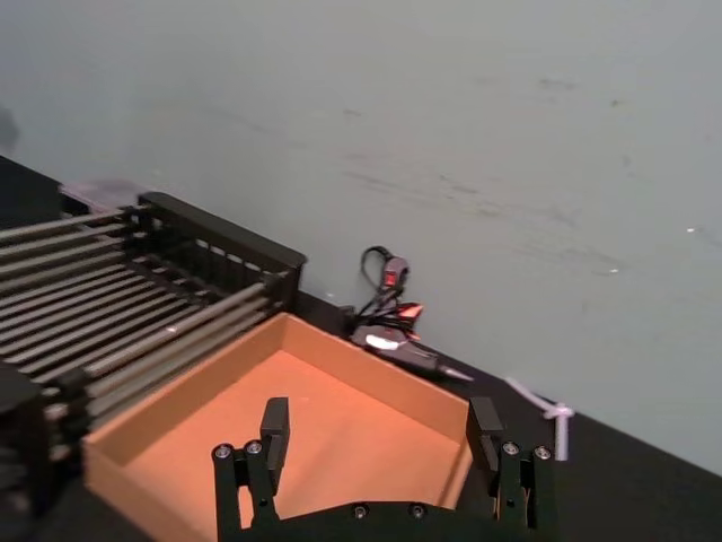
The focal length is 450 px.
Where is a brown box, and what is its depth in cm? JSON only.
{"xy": [377, 434], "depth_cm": 36.2}
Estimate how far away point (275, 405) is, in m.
0.175
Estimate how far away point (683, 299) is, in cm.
36.8
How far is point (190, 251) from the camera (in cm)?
49.2
